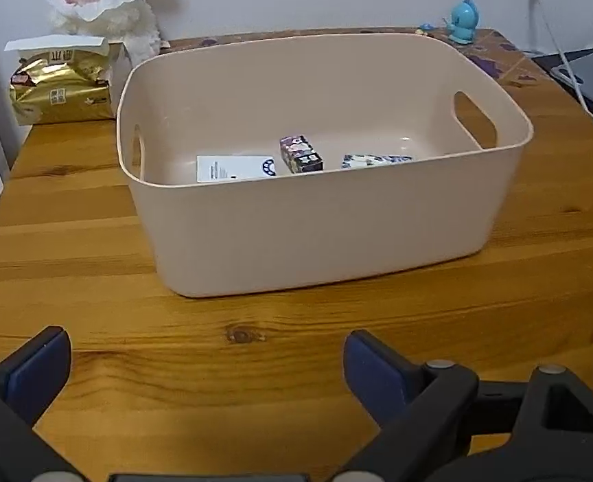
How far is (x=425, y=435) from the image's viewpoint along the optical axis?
0.077 meters

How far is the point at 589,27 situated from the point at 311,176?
88.8cm

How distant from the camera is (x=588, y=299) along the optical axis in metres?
0.382

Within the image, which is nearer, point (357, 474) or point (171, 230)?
point (357, 474)

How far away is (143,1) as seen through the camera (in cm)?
59.6

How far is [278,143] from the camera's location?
50.7 cm

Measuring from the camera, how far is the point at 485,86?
40.1 cm

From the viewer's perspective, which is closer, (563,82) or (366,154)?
(366,154)

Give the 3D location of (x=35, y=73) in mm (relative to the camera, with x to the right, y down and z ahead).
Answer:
(-309, -202, 537)

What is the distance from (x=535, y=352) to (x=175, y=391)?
0.259m

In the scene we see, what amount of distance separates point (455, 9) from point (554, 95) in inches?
8.32

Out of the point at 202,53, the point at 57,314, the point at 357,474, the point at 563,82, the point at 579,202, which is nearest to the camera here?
the point at 357,474

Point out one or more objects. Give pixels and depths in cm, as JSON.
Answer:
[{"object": "bin", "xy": [318, 204], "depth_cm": 31.3}]

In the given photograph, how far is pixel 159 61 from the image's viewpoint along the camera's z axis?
0.420 m

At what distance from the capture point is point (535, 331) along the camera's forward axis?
0.361 meters

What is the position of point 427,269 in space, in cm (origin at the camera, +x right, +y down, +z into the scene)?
(10.6, 2.3, 40.5)

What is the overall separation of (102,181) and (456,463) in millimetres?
476

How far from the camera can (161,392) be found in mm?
320
